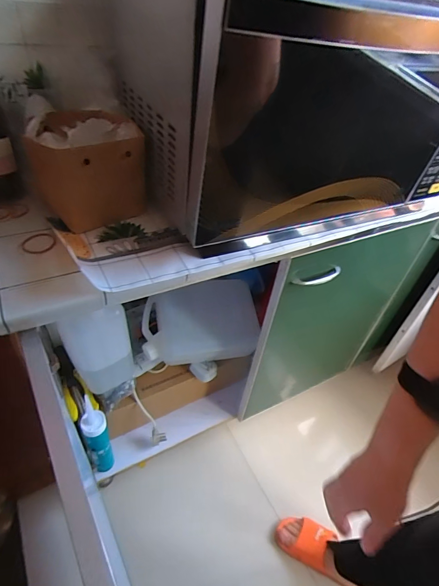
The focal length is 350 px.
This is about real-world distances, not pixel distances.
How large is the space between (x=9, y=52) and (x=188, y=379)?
2.405 feet

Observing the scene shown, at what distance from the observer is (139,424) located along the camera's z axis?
0.920 meters

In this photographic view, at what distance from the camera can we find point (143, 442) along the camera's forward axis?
3.011ft

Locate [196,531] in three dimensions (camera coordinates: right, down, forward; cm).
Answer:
(-5.8, 60.7, 89.4)

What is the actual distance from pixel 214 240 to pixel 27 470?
81.9 cm

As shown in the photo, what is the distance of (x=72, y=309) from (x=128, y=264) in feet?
0.301

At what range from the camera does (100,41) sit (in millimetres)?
534

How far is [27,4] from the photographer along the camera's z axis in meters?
0.478

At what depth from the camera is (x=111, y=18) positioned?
0.502 m

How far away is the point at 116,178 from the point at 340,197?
32.4 centimetres

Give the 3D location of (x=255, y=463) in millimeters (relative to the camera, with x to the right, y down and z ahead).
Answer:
(105, 502, 1029)

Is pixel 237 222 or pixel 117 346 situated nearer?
pixel 237 222

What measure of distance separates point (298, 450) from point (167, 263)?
2.741 ft

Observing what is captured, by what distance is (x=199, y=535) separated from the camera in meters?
0.889

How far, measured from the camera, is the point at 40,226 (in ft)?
1.624

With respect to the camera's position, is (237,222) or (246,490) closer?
(237,222)

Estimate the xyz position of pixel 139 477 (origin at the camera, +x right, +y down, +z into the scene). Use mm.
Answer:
(-217, 500, 952)

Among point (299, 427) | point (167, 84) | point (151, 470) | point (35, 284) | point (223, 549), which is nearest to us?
point (35, 284)

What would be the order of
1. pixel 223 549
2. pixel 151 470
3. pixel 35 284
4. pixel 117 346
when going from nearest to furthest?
pixel 35 284
pixel 117 346
pixel 223 549
pixel 151 470

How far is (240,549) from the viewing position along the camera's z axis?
0.877m

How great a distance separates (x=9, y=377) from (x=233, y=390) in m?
0.585

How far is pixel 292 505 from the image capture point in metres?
0.953

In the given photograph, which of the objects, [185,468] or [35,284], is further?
[185,468]
